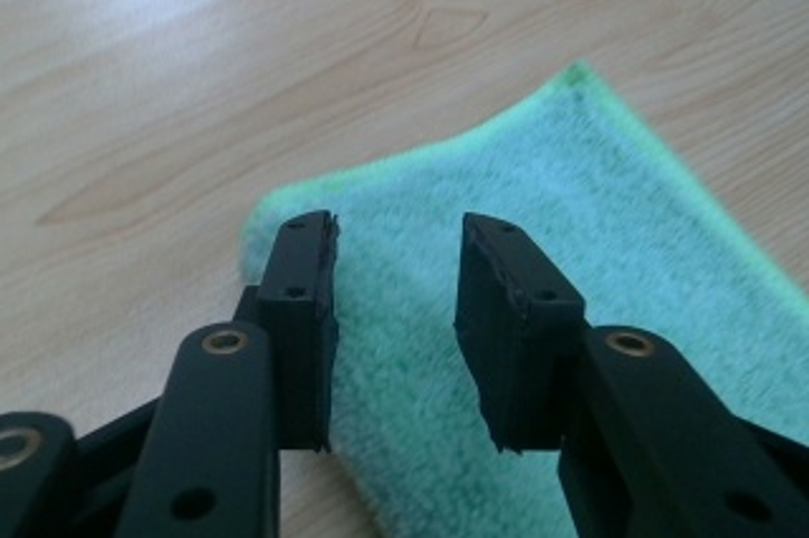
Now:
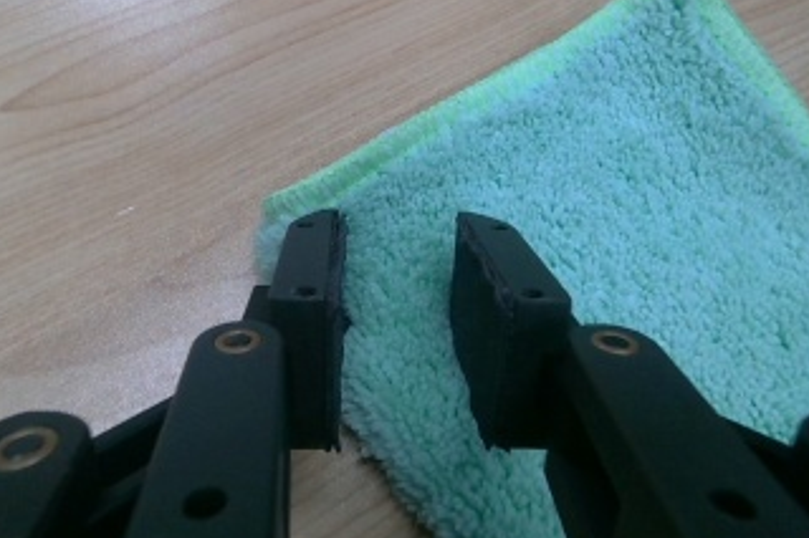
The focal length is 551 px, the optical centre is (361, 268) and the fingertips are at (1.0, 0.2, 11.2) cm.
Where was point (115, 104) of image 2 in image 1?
[131, 215]
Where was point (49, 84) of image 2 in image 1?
[76, 199]
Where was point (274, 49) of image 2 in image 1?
[266, 158]
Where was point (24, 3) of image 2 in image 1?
[56, 129]
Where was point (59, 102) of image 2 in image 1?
[84, 215]
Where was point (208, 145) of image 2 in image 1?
[208, 248]
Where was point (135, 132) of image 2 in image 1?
[147, 240]
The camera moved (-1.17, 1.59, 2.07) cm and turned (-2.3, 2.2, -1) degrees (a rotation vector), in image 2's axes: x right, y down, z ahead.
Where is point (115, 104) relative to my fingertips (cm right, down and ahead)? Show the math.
Same point in image 1: (131, 215)
Lens distortion: small
Corrected for the turn = (131, 215) rotated by (2.3, -2.2, 1) degrees = (106, 187)
Shift in y = 187 − 104 = 83 px
Pixels from centre = 187 − 268 = -81 px
Depth = (focal length × move down − pixels from centre × move ahead) / shift = (551 × 1.59 − (-81) × 2.07) / 83 = (876.09 − (-167.67)) / 83 = 1043.76 / 83 = 12.6 cm
Right of the camera = (x − centre x) × depth / focal length = (115 − 361) × 12.6 / 551 = -5.6 cm
Down from the camera = (y − centre y) × depth / focal length = (104 − 268) × 12.6 / 551 = -3.8 cm
From the fingertips = (right, down, depth) − fingertips = (-5.6, -3.8, 12.6) − (1.0, 0.2, 11.2) = (-6.6, -4.0, 1.4) cm
Is that point where the fingertips would close? no
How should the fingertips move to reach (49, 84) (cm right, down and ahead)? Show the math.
Same point in image 1: (76, 199)
Lens distortion: small
Corrected for the turn = (76, 199) rotated by (2.3, -2.2, 1) degrees = (48, 169)
Shift in y = 169 − 84 = 85 px
Pixels from centre = 169 − 268 = -99 px
Depth = (focal length × move down − pixels from centre × move ahead) / shift = (551 × 1.59 − (-99) × 2.07) / 85 = (876.09 − (-204.93)) / 85 = 1081.02 / 85 = 12.7 cm
Right of the camera = (x − centre x) × depth / focal length = (49 − 361) × 12.7 / 551 = -7.2 cm
Down from the camera = (y − centre y) × depth / focal length = (84 − 268) × 12.7 / 551 = -4.2 cm
From the fingertips = (right, down, depth) − fingertips = (-7.2, -4.2, 12.7) − (1.0, 0.2, 11.2) = (-8.2, -4.4, 1.5) cm
Is that point where the fingertips would close? no
